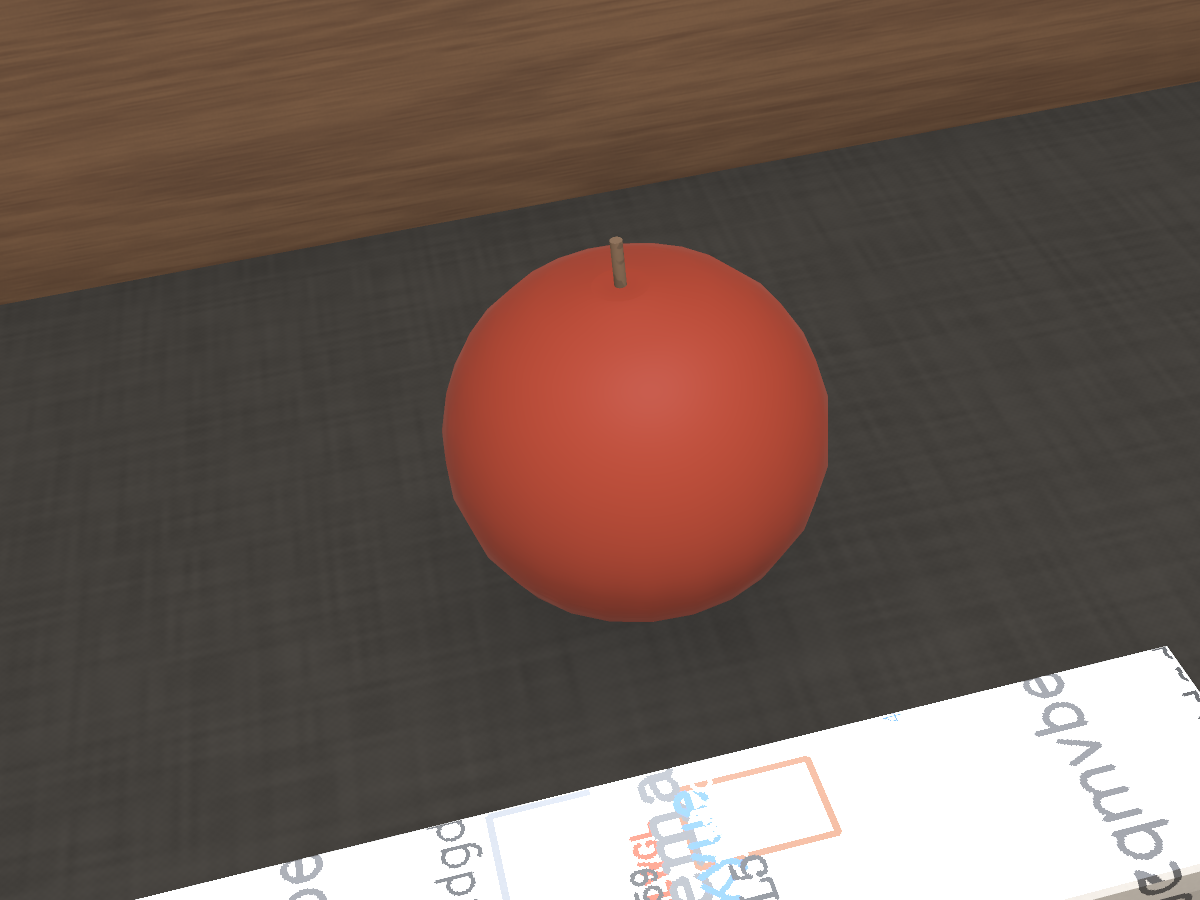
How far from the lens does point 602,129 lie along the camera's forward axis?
1.540 ft

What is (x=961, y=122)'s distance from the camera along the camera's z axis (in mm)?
493

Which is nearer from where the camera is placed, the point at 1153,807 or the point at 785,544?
the point at 1153,807

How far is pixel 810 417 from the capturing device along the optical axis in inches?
12.04

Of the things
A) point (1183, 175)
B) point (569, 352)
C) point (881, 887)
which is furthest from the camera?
point (1183, 175)

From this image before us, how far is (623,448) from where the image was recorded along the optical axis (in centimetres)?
28.7

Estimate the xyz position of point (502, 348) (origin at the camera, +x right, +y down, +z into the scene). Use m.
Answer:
(-0.019, -0.020, 0.303)

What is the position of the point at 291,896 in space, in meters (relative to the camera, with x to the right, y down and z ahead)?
(-0.049, 0.070, 0.245)

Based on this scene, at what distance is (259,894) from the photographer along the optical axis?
0.808ft

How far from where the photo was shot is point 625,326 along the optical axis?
0.295m

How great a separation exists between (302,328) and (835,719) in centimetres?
20.0

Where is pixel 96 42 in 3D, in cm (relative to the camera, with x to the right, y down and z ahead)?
(-13.7, -11.1, 42.3)

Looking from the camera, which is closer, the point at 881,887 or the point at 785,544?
the point at 881,887

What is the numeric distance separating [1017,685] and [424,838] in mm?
103

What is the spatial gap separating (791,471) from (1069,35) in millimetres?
248

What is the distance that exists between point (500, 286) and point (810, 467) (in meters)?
0.160

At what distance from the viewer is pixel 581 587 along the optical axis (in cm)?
30.4

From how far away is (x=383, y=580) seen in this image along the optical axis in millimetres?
354

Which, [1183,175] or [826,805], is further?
[1183,175]

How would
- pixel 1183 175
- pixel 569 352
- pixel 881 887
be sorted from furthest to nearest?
pixel 1183 175, pixel 569 352, pixel 881 887

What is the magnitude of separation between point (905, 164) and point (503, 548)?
22.5 centimetres

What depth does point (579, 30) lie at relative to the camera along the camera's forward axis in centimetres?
44.8

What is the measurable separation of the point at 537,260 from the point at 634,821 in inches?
9.12
